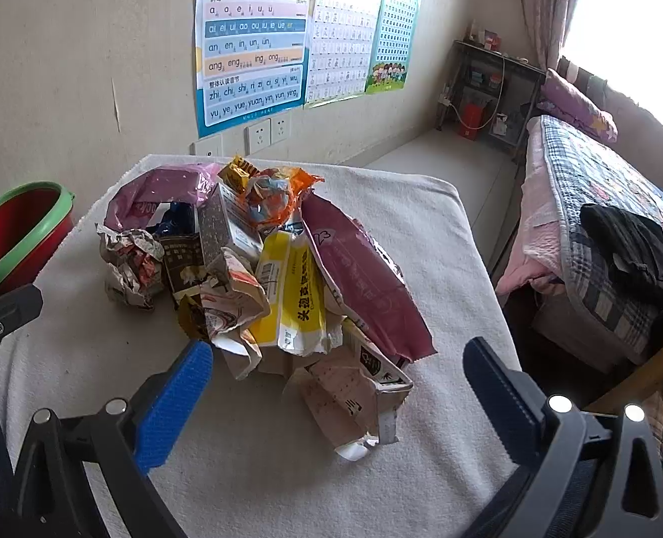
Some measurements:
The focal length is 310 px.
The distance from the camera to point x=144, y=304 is 22.9 centimeters.
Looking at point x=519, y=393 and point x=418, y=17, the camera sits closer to point x=519, y=393.
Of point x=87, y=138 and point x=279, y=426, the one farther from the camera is point x=87, y=138.
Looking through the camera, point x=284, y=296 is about 21.8 centimeters away.
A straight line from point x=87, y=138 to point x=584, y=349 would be 95.9 centimeters long.
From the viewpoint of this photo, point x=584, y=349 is 37.1 centimeters away.
